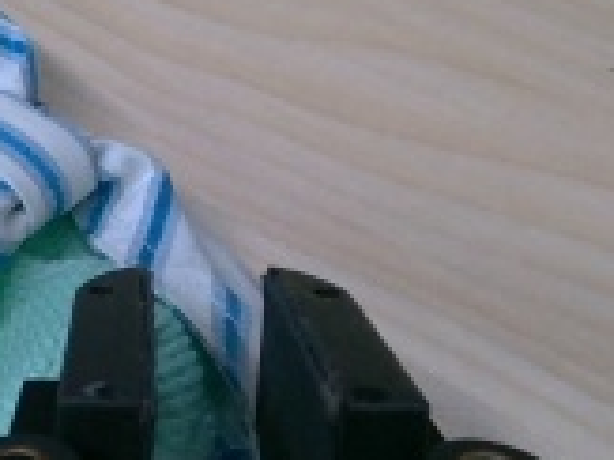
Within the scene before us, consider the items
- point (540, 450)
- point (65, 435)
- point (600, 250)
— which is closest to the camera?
point (65, 435)

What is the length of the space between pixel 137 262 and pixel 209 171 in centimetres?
4.2

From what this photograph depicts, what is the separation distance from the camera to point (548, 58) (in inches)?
7.25

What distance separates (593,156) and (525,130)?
0.013 metres

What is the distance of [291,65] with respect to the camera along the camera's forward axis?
17.9 centimetres

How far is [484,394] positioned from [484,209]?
3.7 centimetres

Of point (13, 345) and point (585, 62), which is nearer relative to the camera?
point (13, 345)

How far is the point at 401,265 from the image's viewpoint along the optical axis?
155 millimetres

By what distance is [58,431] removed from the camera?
7.2 centimetres

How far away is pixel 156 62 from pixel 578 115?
8.5 cm

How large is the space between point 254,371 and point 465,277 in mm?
54

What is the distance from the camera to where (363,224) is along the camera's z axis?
0.159 metres

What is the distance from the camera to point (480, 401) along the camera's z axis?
142 millimetres

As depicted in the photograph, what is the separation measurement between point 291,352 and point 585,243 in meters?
0.088

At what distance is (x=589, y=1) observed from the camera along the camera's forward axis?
0.193m

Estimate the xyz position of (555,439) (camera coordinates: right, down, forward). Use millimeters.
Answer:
(38, 34, 140)

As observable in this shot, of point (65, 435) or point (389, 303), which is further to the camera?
point (389, 303)

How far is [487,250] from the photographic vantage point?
0.158m

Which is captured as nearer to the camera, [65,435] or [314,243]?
[65,435]

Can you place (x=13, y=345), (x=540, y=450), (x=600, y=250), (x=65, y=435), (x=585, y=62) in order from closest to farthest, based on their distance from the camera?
(x=65, y=435)
(x=13, y=345)
(x=540, y=450)
(x=600, y=250)
(x=585, y=62)

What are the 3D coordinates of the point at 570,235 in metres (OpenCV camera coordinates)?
(0.046, 0.001, 0.161)

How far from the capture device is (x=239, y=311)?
12.2 centimetres

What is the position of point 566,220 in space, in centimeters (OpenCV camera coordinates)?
(4.6, -0.1, 16.3)
